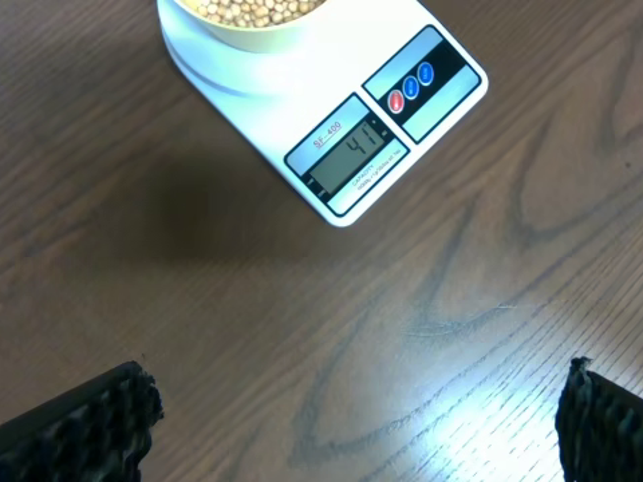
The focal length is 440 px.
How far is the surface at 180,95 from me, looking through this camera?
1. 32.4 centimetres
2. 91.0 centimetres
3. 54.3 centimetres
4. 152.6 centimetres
1.

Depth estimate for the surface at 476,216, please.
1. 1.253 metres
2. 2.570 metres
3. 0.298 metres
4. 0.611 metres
3.

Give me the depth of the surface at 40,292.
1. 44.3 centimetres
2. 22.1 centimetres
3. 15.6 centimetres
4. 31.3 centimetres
4.

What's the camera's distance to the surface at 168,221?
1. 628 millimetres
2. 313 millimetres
2.

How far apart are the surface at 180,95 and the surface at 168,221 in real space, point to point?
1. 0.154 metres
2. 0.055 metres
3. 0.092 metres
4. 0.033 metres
3.

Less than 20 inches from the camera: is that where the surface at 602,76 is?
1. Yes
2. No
1.

